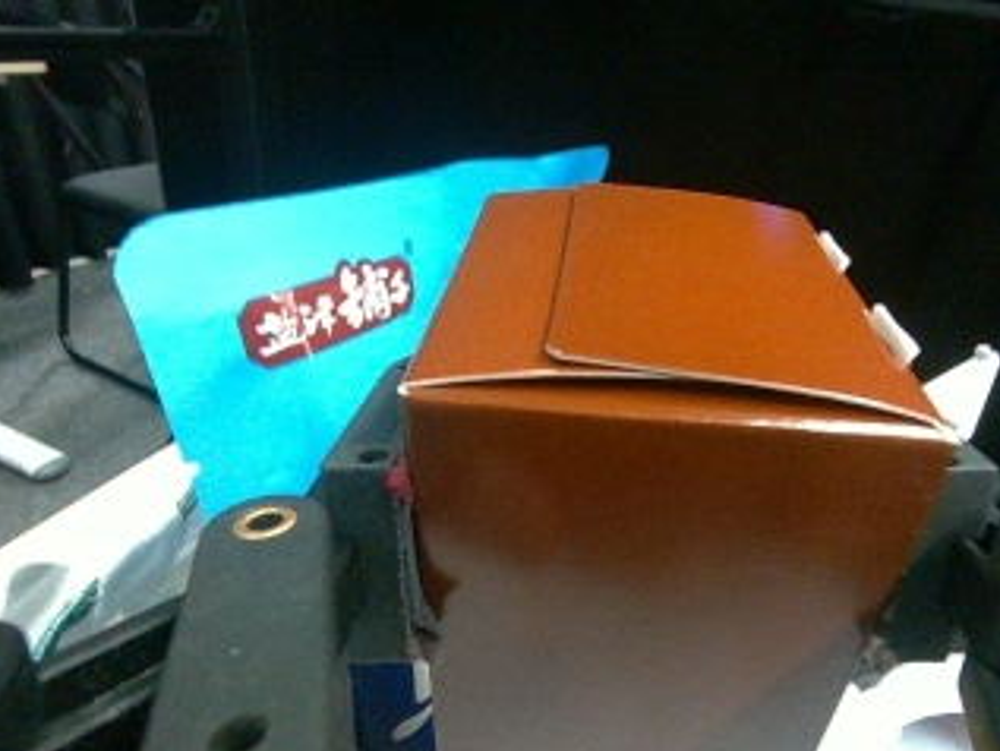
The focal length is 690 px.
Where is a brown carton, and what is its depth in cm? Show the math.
Pixel: (679, 440)
Opposite edges: (411, 471), (941, 471)
Size in pixels = 941 - 411 = 530 px
Physical size: about 5.2 cm
Distance = focal length * physical size / size in pixels = 690 * 5.2 / 530 = 6.8 cm
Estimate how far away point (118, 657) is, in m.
0.063
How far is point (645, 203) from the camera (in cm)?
12.2
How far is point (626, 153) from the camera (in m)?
1.149
